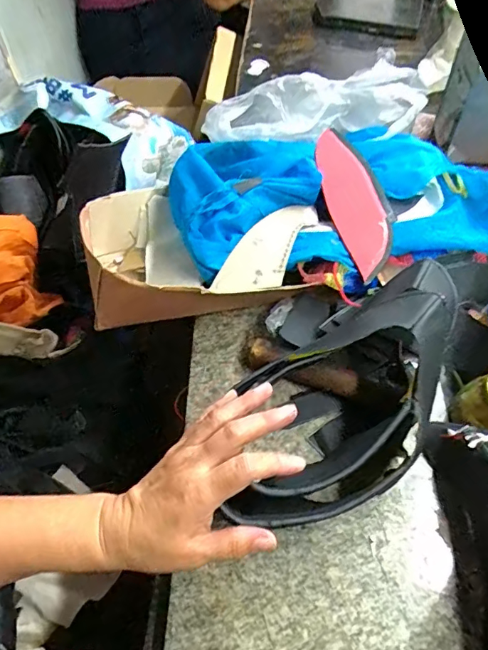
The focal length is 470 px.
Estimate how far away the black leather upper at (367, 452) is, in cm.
43.1
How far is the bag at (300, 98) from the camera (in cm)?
60.3
